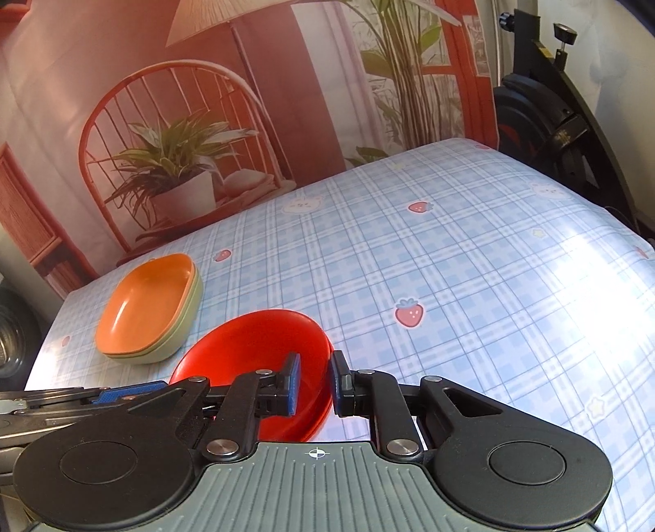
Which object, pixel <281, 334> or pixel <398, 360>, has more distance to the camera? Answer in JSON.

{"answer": "pixel <398, 360>"}

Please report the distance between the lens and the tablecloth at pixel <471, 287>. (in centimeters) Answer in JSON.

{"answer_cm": 25.0}

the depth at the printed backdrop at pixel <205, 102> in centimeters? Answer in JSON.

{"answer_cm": 46.7}

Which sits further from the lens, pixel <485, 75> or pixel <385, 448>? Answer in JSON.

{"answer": "pixel <485, 75>"}

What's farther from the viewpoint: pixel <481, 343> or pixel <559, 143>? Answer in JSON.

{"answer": "pixel <559, 143>"}

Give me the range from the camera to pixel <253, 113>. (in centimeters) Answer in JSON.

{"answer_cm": 50.2}

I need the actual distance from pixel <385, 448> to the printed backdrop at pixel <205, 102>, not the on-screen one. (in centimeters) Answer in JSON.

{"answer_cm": 59.1}

